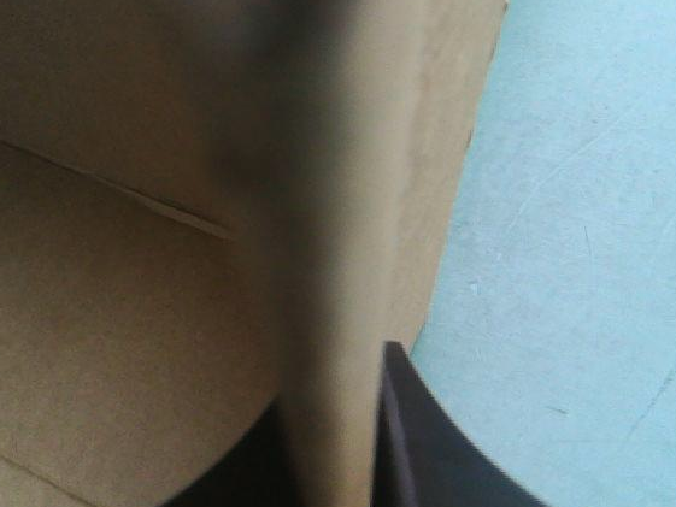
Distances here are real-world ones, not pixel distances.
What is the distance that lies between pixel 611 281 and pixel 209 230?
147 mm

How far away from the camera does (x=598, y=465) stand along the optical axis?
0.188 meters

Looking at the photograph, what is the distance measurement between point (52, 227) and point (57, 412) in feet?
0.223

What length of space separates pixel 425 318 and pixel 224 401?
0.074m

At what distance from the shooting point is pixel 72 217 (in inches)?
8.84

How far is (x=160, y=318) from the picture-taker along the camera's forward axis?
0.210m

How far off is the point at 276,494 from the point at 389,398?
0.099 feet

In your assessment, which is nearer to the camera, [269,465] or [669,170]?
[269,465]

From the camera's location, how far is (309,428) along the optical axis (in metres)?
0.088

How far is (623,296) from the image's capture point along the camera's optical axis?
0.211 metres

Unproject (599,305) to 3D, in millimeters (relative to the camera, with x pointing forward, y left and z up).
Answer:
(211, -92, -18)

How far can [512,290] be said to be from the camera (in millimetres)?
215

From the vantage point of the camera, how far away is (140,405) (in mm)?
198

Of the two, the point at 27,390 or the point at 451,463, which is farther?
the point at 27,390

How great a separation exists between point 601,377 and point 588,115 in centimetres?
11.0

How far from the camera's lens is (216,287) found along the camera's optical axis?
21.3 centimetres

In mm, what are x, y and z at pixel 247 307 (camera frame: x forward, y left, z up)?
(209, 32, -19)

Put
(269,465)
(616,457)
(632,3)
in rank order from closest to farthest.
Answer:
1. (269,465)
2. (616,457)
3. (632,3)

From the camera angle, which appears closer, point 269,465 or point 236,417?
point 269,465

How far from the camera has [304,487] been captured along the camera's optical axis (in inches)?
2.84

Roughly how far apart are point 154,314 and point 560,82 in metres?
0.191

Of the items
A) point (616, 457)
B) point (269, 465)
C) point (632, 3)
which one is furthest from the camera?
point (632, 3)

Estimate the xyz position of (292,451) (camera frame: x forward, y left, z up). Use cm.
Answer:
(8.1, 0.6, -2.6)
